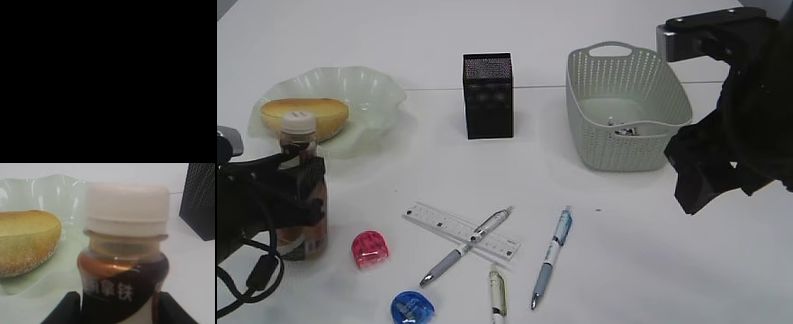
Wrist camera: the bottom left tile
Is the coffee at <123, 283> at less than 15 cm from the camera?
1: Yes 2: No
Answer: 1
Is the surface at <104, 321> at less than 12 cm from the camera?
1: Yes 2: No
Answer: 1
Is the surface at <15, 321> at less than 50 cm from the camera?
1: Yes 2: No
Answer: 1
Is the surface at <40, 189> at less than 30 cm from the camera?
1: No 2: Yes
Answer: 1
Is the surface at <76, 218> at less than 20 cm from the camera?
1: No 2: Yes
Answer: 1
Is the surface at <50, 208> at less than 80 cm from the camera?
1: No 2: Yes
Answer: 2
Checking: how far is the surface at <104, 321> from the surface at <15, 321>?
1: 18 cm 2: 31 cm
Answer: 1
